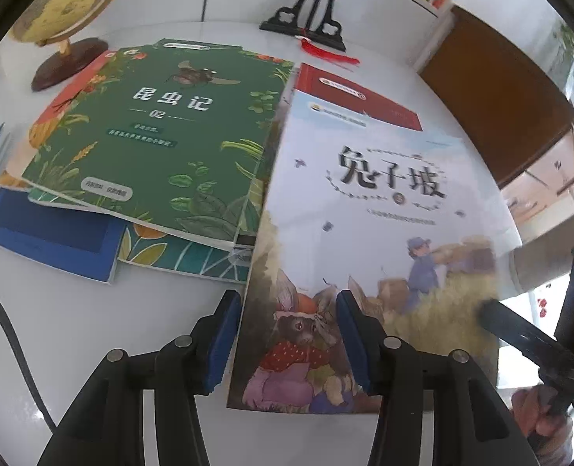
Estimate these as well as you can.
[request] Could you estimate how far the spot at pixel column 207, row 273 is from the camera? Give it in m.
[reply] 0.123 meters
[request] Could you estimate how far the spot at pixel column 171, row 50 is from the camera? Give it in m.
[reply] 0.177 meters
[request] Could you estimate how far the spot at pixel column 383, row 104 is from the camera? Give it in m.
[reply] 0.243 meters
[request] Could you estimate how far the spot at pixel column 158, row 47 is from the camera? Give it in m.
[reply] 0.175 meters
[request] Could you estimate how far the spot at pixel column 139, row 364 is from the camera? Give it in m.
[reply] 0.064 meters
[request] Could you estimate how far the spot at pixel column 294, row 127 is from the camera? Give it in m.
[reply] 0.166 meters
